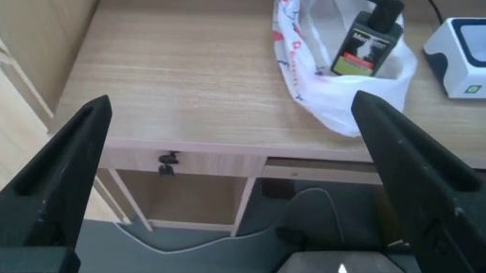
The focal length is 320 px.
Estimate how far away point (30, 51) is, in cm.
43.6
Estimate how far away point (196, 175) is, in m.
1.023
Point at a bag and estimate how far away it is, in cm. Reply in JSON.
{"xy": [320, 2], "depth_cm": 58.8}
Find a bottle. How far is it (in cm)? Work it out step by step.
Location: (373, 37)
Edge pixels: (351, 28), (391, 49)
Size in pixels = √((391 − 351)² + (49 − 28)²) = 45 px
True size ≈ 5.9 cm
Depth = focal length × true size ÷ size in pixels = 320 × 5.9 ÷ 45 = 42.0 cm
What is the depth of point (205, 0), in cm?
60.1
